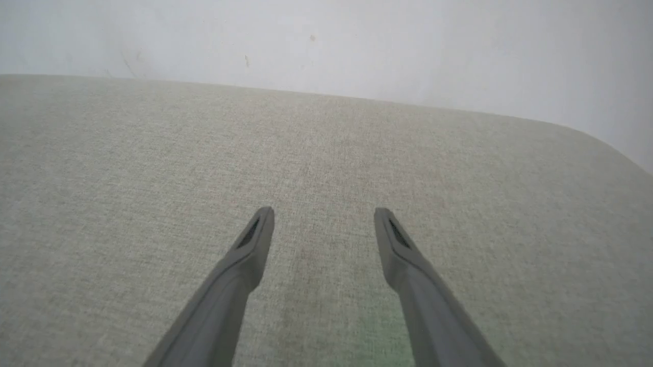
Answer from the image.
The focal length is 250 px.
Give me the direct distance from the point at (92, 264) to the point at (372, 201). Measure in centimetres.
Approx. 14.9 centimetres
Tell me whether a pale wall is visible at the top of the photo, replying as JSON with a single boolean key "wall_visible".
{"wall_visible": true}
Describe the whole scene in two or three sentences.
Two grey gripper fingers reach in from the bottom edge over a wide, greyish-beige surface with a fine, fabric-like texture. No objects are resting on the surface, though there is a faint greenish tint near the right finger. Behind it is a pale wall with a few small marks.
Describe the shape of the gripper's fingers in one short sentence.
The fingers are long and narrow, tapering to blunt, rounded tips.
